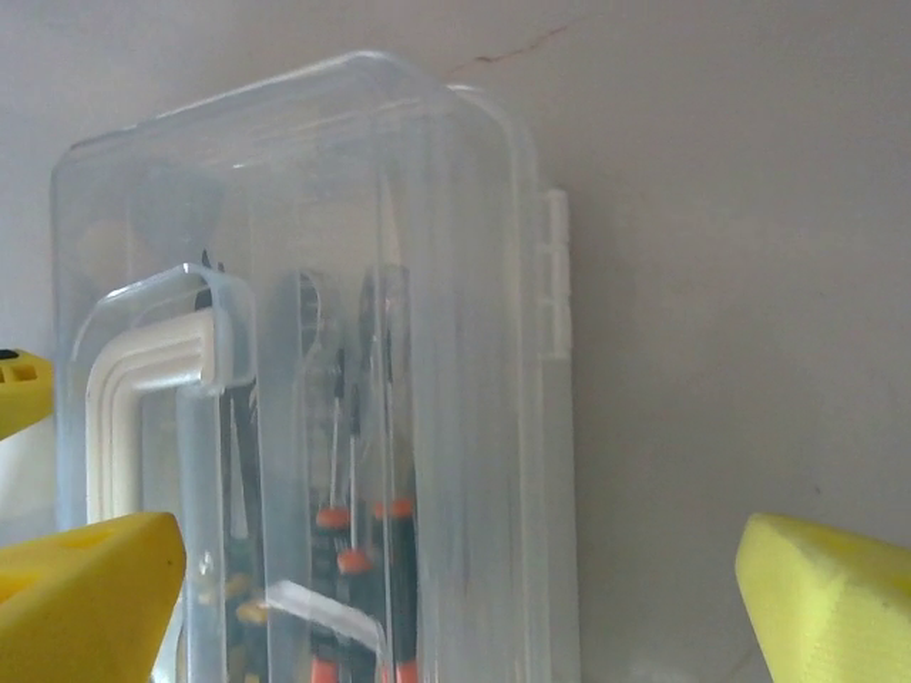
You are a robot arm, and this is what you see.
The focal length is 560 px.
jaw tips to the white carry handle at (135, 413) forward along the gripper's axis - 6.7cm
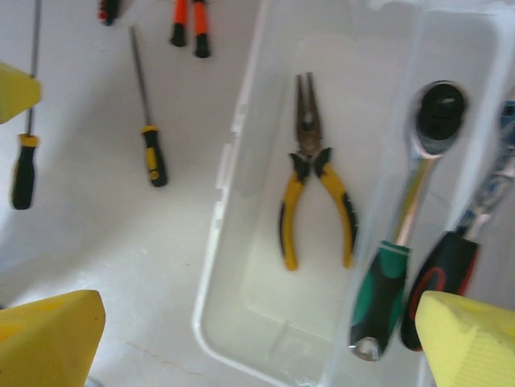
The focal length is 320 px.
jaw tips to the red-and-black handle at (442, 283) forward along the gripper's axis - 5.0cm
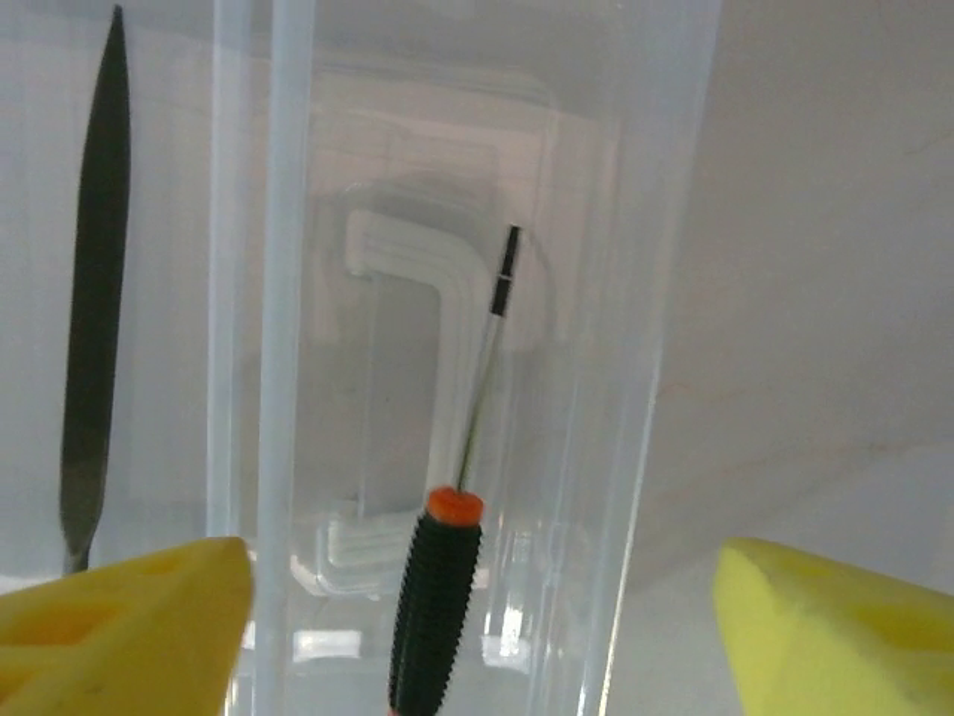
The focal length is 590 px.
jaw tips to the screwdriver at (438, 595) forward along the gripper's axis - 0.9cm
